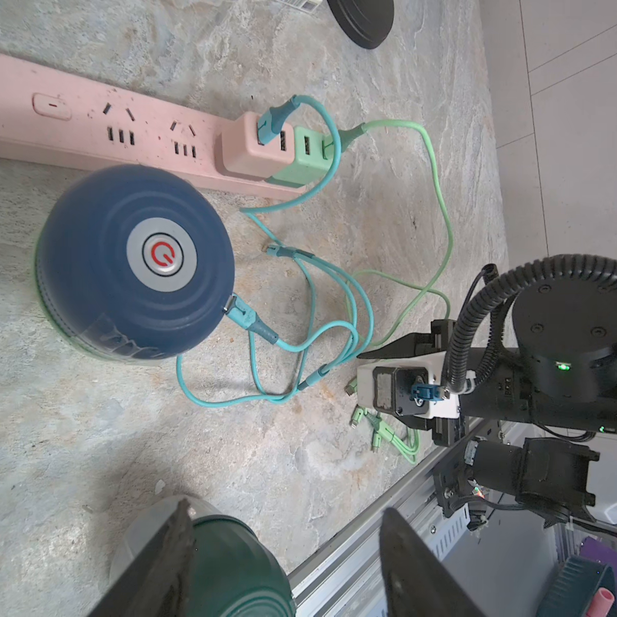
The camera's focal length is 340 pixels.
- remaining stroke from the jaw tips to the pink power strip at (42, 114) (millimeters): 157
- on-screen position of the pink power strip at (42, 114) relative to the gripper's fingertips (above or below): above
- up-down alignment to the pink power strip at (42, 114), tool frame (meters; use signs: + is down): -0.099
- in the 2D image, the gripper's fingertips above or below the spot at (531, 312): below
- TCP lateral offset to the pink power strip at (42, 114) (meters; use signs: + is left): +0.135
